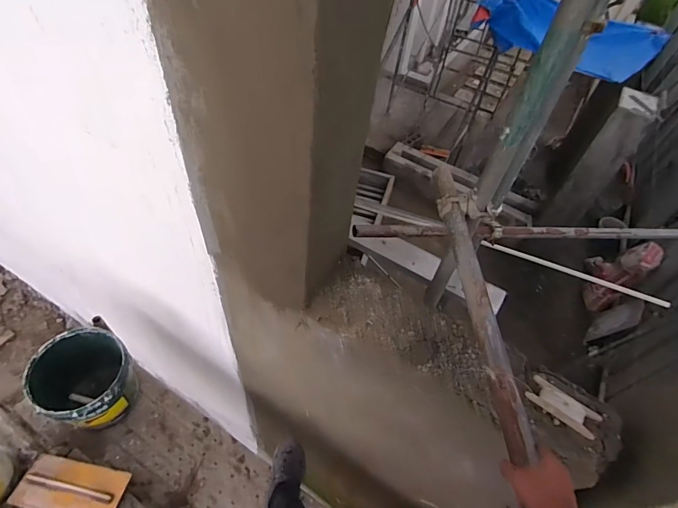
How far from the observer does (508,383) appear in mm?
718

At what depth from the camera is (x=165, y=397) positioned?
158.0 centimetres

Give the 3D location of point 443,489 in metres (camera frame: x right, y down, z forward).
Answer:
(0.343, 0.775, 1.291)

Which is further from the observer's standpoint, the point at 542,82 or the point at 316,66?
the point at 542,82

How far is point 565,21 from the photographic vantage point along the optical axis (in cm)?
64.6

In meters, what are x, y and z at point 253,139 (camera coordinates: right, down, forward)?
(-0.151, -0.200, 0.689)

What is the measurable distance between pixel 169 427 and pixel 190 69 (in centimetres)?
136.7

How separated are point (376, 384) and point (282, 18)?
0.861 metres

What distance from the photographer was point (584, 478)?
0.804 meters

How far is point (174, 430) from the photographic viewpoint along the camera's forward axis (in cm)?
151.5

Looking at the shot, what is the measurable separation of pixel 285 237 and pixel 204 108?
287 millimetres

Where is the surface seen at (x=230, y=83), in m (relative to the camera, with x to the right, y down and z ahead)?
(-0.175, -0.276, 0.637)

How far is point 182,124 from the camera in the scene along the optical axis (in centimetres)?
76.9

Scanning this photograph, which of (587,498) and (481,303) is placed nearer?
(481,303)

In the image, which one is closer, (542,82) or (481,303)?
(542,82)

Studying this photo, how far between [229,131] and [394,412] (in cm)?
85.0

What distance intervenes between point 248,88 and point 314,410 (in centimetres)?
124.5

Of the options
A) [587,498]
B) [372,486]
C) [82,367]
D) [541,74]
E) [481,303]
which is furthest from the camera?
[372,486]

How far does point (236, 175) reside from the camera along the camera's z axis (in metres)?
0.775

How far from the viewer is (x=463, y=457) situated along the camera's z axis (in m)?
1.006

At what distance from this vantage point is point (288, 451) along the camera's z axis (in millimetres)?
1450

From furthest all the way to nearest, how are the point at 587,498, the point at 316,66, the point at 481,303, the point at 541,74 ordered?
the point at 587,498 > the point at 481,303 > the point at 541,74 > the point at 316,66

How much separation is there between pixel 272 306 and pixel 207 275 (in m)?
0.257
